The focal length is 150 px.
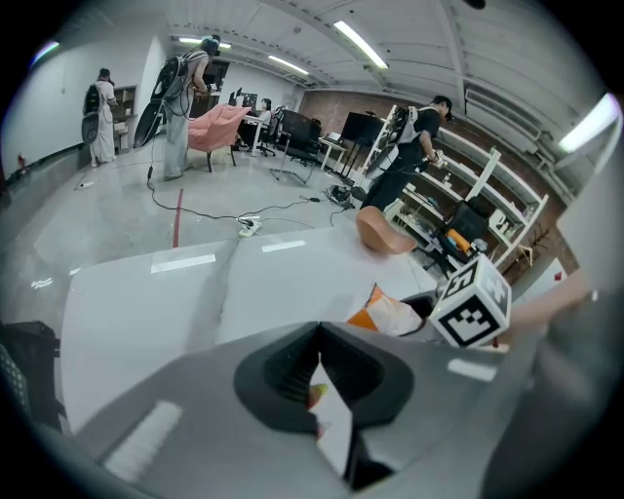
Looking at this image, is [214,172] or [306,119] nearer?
[214,172]

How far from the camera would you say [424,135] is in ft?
2.993

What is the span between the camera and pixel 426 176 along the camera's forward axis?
1927 mm

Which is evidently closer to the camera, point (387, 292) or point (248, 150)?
point (387, 292)

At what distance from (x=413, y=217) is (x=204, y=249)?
3.062 meters

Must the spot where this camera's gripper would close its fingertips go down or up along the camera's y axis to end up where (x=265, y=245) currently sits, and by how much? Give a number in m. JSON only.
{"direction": "up", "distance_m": 0.062}

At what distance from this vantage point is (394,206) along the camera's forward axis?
2296 millimetres

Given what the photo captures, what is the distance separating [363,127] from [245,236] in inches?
141.72

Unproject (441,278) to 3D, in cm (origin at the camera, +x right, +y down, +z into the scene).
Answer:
(163.0, 38.8, 157.3)

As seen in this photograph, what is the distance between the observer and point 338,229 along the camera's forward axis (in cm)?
50.8

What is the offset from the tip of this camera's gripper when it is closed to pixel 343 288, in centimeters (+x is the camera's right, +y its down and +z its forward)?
(5.2, 3.7, 21.1)

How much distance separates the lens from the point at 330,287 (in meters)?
0.310

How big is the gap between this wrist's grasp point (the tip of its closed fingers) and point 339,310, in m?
0.184

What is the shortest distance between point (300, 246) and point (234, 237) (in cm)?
70.5

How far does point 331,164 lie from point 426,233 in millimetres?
3156

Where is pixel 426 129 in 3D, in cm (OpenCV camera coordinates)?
(96.2, -105.6, 88.8)

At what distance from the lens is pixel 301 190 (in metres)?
1.894

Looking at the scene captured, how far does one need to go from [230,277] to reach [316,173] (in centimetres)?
323.3

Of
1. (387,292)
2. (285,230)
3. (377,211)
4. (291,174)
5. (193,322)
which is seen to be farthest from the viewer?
(291,174)

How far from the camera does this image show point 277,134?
271.6 cm

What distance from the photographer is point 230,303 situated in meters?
0.206

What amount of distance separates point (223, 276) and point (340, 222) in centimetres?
145.6

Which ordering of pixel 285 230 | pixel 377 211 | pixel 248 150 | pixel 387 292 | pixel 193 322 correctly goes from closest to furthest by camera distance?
pixel 193 322 → pixel 387 292 → pixel 377 211 → pixel 285 230 → pixel 248 150

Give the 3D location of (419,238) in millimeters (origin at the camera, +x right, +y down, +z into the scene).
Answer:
(1880, -194, 2369)

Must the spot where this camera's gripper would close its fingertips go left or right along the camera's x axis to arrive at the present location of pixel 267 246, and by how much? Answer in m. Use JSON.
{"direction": "left", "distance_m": 0.122}

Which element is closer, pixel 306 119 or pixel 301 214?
pixel 301 214

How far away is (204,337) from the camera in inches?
6.05
